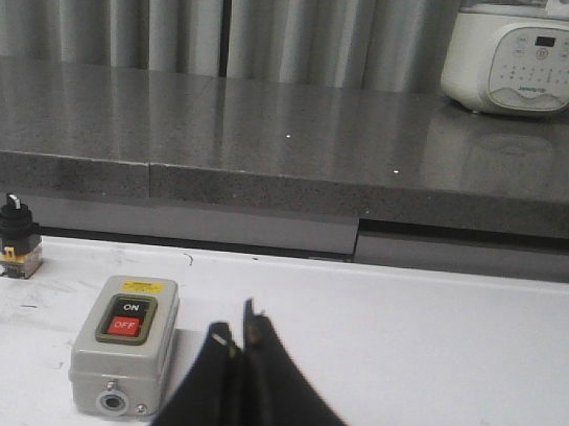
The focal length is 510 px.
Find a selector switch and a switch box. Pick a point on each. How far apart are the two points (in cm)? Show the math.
Selector switch: pixel (19, 239), depth ≈ 46.6 cm
Switch box: pixel (123, 346), depth ≈ 32.5 cm
Offset across the image ≈ 13.8 cm
Depth offset = 46.6 − 32.5 = 14.1 cm
Total distance = √(offset across the image² + depth offset²) = √(13.8² + 14.1²) = 19.7 cm
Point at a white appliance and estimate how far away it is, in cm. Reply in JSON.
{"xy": [512, 53], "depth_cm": 79.8}
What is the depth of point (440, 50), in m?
1.067
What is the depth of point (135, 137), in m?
0.605
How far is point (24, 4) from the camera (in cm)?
108.1
